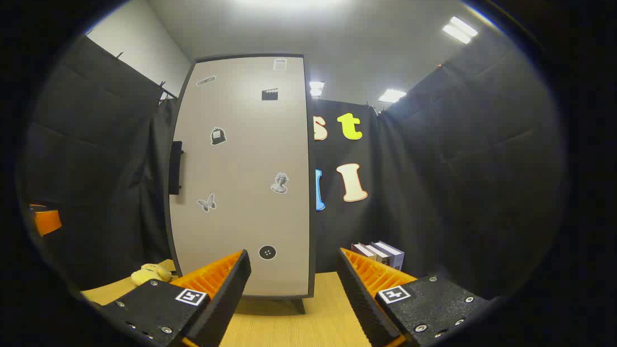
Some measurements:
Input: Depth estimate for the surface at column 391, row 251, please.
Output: 498 millimeters
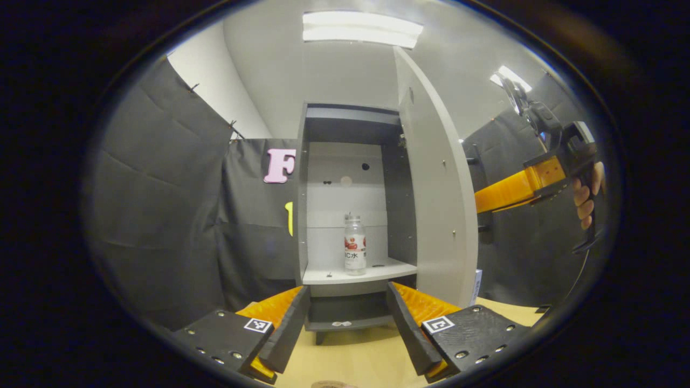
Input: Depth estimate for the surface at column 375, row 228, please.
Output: 772 millimeters
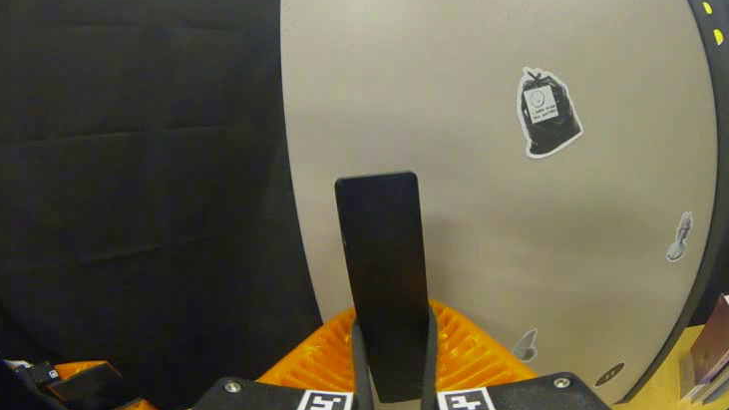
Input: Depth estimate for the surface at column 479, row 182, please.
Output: 149 millimeters
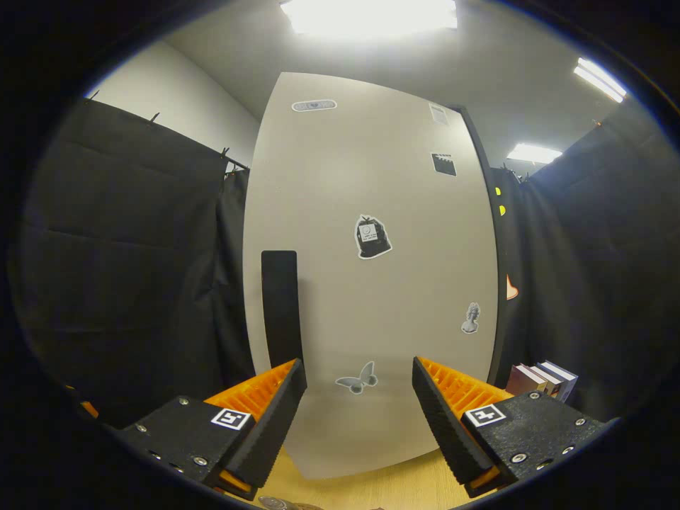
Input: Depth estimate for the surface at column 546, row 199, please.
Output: 833 millimeters
